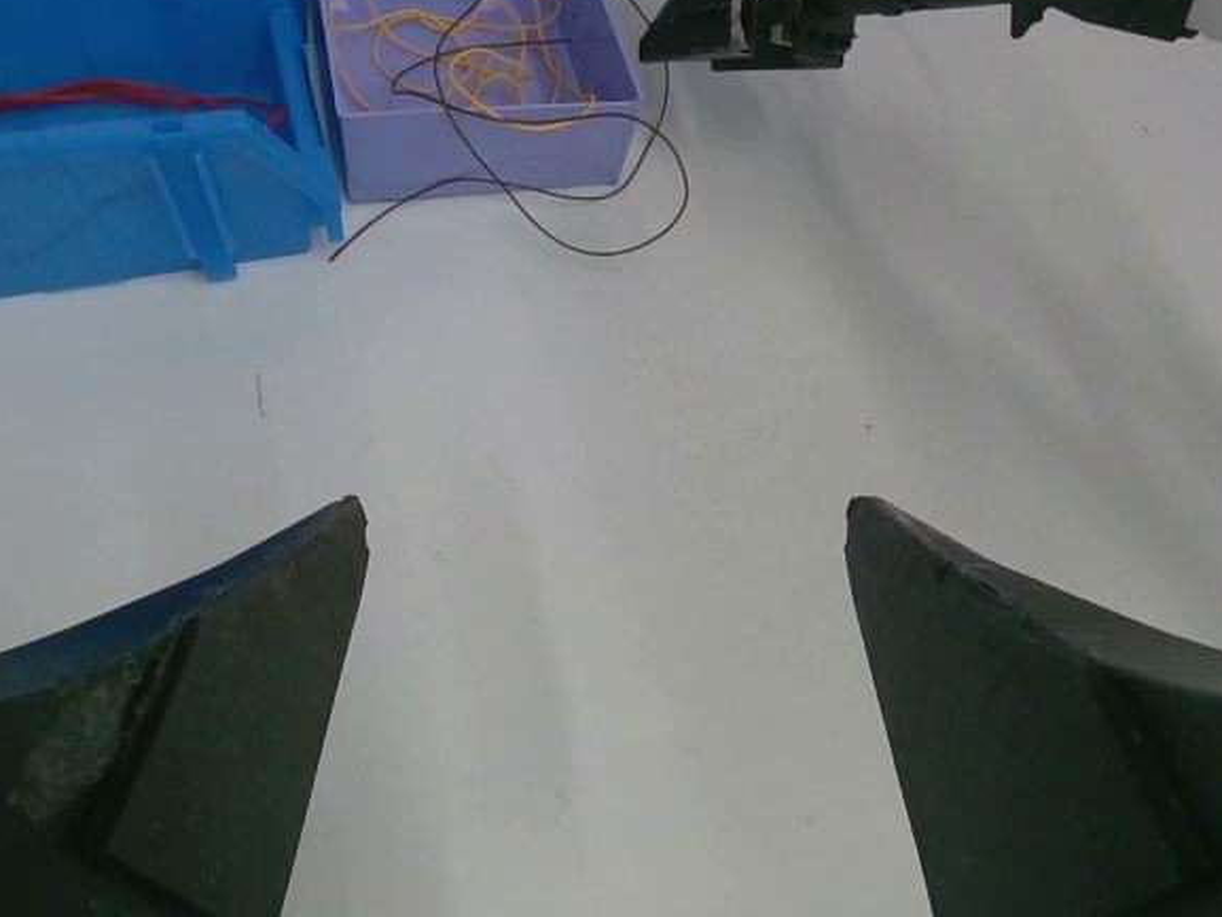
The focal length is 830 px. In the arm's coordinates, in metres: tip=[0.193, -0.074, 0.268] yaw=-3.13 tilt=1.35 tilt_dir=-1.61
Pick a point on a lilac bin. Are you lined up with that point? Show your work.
Lilac bin: at (464, 164)
Where the gripper would land if it went straight down: (503, 705)
Gap right in the image ~ -0.040 m
Gap up in the image ~ 0.288 m
Image right, in the arm's axes = (cos(yaw), sin(yaw)) = (cos(-3.13), sin(-3.13)) = (-1.000, -0.012)
Image up, in the arm's axes = (-sin(yaw), cos(yaw)) = (0.012, -1.000)
Move = gap right * image right + gap up * image up = -0.040 * (-1.000, -0.012) + 0.288 * (0.012, -1.000) = (0.043, -0.288) m
Goal = tip + move = (0.193, -0.074) + (0.043, -0.288) = (0.236, -0.362) m
Distance to move = sqrt(0.043**2 + (-0.288)**2) = 0.291 m
Lined up (within 0.02 m)? 0.291 >= 0.02, so no
